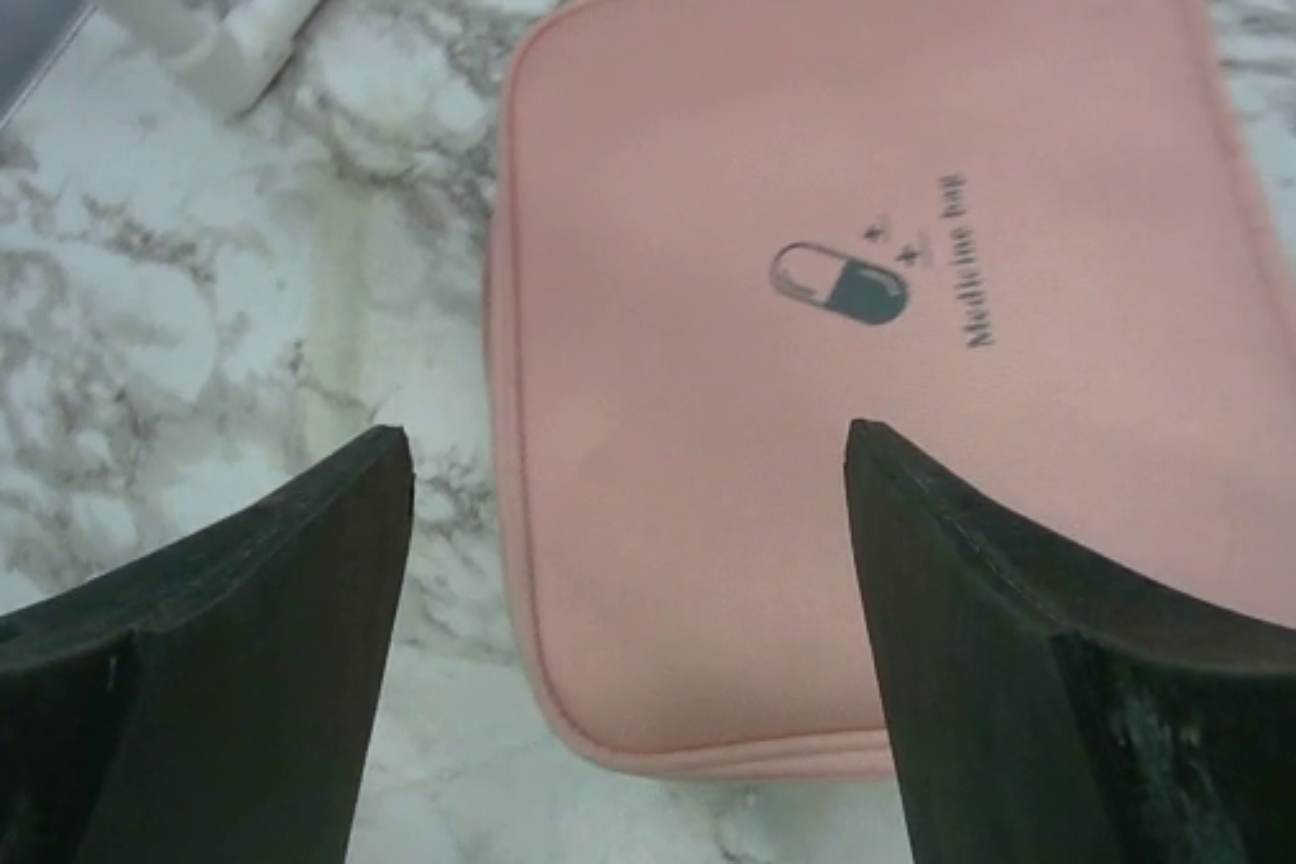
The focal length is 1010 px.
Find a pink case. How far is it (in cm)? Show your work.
Position in the image: (911, 177)
Endpoints: (497, 443), (1273, 238)
Size in pixels = √((1273 - 497)² + (443 - 238)²) = 803 px
Actual size ≈ 22.0 cm
Depth = focal length × actual size / size in pixels = 1010 × 22.0 / 803 = 27.7 cm
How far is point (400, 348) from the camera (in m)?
0.431
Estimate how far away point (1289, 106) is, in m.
0.375
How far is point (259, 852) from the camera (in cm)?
9.2
